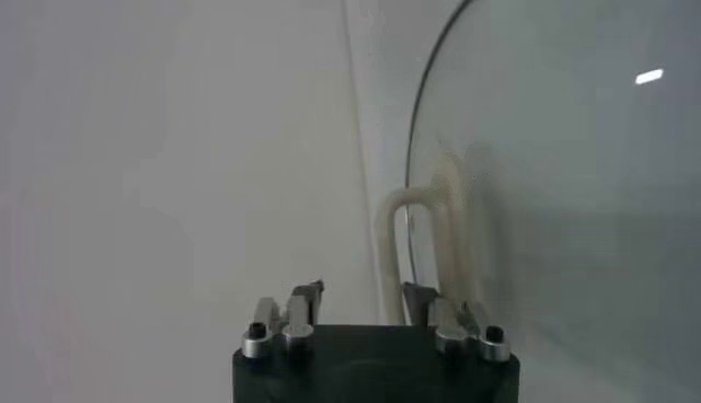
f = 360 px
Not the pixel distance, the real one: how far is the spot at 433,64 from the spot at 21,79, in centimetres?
54.4

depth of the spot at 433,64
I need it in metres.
0.259

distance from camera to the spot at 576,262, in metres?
0.154

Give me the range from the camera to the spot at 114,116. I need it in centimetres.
49.1

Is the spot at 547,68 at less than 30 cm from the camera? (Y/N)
Y

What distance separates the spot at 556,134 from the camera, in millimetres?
154

